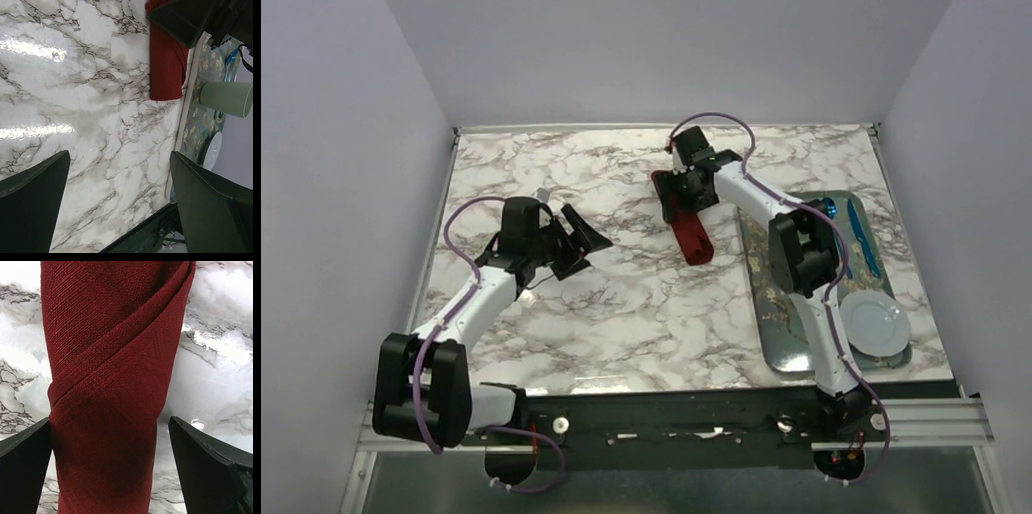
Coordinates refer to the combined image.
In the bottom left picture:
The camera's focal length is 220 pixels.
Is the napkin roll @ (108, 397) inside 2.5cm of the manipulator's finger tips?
no
